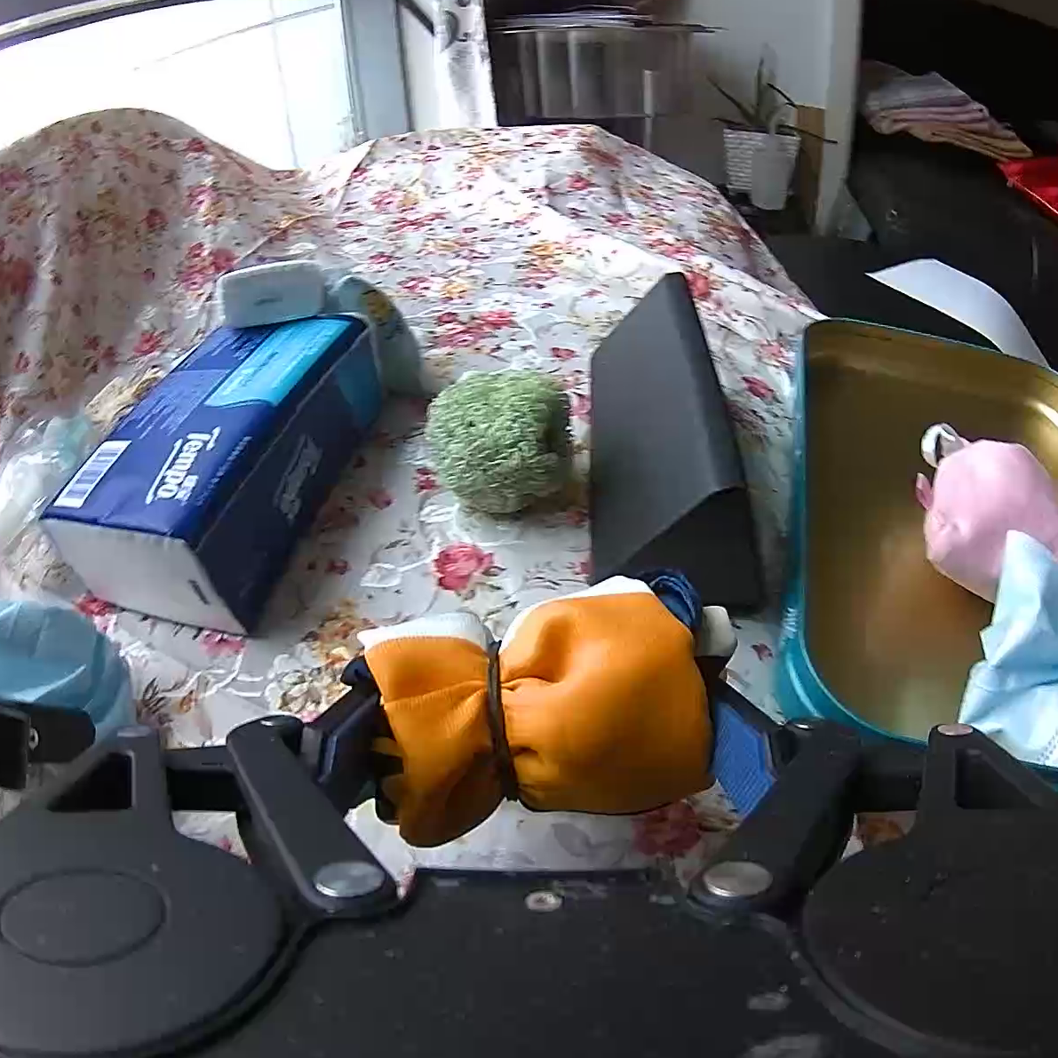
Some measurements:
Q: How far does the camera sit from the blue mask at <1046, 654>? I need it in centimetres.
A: The camera is 17.5 cm from the blue mask at <1046, 654>.
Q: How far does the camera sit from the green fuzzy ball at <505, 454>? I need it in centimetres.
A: The camera is 23.9 cm from the green fuzzy ball at <505, 454>.
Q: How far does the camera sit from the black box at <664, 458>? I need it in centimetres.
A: The camera is 22.3 cm from the black box at <664, 458>.
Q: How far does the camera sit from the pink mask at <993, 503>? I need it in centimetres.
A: The camera is 22.0 cm from the pink mask at <993, 503>.
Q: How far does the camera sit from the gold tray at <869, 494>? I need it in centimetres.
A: The camera is 29.7 cm from the gold tray at <869, 494>.
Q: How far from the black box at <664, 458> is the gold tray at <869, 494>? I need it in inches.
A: Around 5.4 in.
